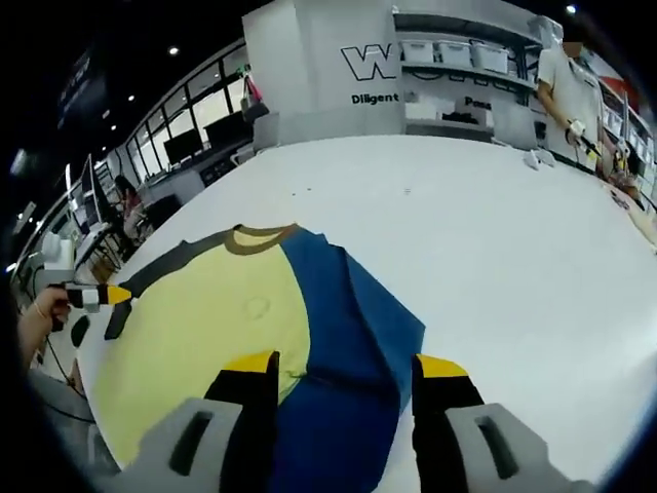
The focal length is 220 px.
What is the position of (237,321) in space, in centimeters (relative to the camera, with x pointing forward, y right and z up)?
(20.6, -11.1, -6.9)

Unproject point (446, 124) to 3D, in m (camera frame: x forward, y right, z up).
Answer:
(1.432, 0.894, 1.131)

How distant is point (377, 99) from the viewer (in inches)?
75.29

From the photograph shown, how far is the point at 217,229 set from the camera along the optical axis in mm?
383

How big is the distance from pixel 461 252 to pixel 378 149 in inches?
20.59

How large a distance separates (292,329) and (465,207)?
0.313m

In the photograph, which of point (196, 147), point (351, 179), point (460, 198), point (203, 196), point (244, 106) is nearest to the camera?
point (460, 198)

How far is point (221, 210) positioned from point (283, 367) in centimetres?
43.7

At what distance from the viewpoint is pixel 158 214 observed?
1.802m

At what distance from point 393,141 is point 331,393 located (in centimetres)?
79.8

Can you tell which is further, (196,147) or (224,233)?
(196,147)

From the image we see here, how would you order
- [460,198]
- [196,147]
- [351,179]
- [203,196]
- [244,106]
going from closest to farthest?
1. [460,198]
2. [351,179]
3. [203,196]
4. [244,106]
5. [196,147]

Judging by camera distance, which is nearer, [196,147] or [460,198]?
[460,198]

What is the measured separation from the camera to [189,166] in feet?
5.422

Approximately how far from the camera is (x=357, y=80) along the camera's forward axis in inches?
71.14

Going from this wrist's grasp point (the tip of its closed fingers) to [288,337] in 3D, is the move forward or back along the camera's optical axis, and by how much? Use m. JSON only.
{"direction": "forward", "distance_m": 0.059}

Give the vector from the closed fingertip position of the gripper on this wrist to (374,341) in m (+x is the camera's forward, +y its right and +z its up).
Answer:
(0.039, 0.016, -0.013)

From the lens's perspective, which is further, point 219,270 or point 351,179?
point 351,179

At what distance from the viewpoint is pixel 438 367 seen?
0.083 meters

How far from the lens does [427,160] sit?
498 mm

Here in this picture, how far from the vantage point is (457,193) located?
0.346 metres

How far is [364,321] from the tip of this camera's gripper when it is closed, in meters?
0.058

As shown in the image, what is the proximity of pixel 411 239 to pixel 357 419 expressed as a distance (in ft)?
0.702

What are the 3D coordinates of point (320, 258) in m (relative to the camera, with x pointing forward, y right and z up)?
(0.263, -0.025, -0.001)

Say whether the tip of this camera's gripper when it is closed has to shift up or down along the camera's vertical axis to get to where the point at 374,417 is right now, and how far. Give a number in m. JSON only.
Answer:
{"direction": "down", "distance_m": 0.059}

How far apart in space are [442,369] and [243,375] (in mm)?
88

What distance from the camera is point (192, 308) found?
0.228m
